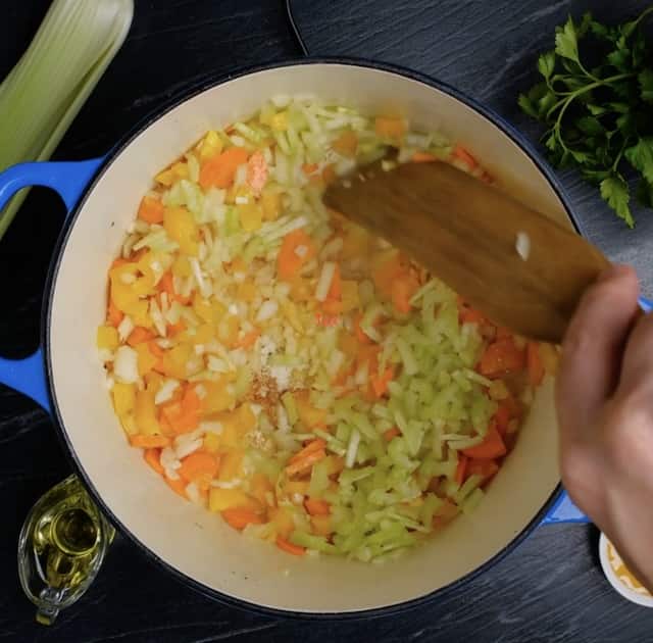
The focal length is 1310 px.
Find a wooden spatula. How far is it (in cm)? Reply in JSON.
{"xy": [476, 242], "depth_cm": 55.7}
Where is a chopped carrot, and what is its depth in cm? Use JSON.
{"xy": [222, 167], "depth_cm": 64.8}
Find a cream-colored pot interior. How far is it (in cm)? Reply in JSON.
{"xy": [196, 525], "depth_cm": 65.2}
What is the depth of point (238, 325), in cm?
65.9
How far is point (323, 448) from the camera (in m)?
0.657
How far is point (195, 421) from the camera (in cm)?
65.6
